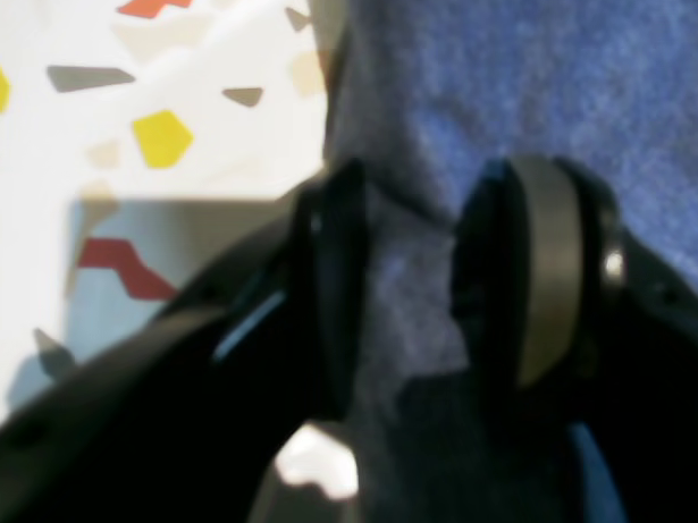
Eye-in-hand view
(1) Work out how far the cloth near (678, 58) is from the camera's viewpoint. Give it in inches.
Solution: 4.6
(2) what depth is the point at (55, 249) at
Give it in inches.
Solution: 5.1
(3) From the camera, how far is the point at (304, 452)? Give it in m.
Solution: 0.115
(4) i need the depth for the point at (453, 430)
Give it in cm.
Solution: 10.3
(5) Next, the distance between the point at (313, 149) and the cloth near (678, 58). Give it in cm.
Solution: 7.8
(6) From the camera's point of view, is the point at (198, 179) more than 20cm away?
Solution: no
